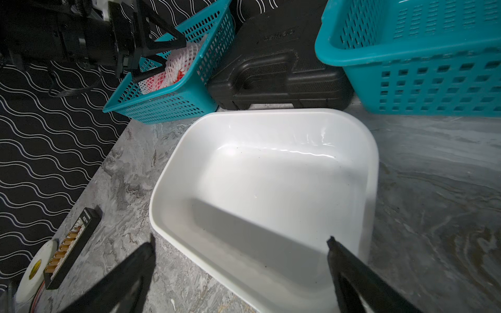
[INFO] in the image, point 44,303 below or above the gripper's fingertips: Below.
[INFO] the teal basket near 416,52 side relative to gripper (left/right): Right.
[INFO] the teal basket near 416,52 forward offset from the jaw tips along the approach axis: 6.0 cm.
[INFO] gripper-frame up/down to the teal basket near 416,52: Up: 9.1 cm.
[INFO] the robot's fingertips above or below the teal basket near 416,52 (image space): Below.
